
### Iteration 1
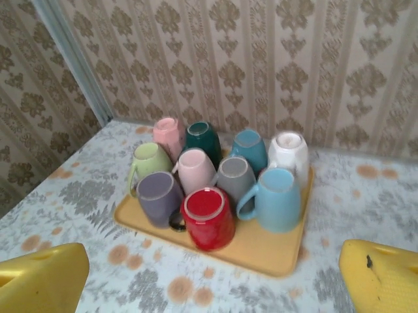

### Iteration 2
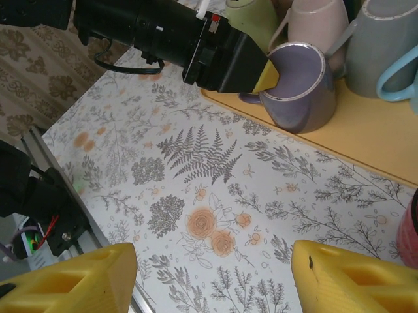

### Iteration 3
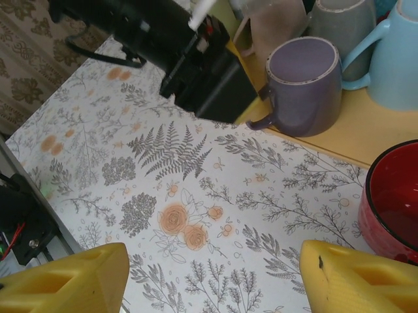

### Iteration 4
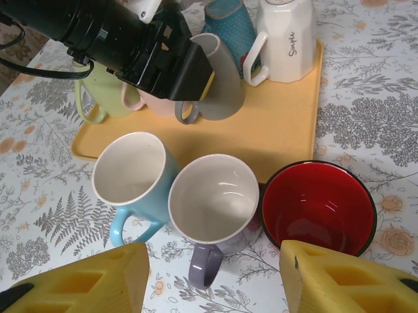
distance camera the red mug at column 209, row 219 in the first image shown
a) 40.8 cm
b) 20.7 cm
a)
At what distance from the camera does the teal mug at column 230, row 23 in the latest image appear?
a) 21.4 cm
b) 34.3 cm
b)
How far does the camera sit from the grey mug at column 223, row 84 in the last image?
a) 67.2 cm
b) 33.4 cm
b)
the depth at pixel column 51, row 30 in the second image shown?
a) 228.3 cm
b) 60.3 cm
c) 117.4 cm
b)
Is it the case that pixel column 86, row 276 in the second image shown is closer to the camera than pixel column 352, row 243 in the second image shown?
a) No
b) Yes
b)
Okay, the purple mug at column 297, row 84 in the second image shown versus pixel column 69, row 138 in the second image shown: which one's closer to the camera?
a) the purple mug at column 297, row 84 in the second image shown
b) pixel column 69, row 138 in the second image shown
a)
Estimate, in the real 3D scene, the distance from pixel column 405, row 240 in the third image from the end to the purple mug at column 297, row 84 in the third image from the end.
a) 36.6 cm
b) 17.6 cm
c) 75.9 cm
b)
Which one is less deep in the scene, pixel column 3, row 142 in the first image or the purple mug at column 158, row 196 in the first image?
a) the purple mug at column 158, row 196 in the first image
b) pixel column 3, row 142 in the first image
a)
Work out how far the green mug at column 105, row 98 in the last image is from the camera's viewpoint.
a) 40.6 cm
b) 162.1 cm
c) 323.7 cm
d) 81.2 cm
a)
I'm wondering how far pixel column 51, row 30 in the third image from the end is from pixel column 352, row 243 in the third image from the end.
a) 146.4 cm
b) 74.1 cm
b)
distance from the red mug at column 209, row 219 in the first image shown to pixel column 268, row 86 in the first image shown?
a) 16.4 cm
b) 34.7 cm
b)
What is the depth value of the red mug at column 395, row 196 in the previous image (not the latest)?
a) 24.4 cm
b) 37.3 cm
a)
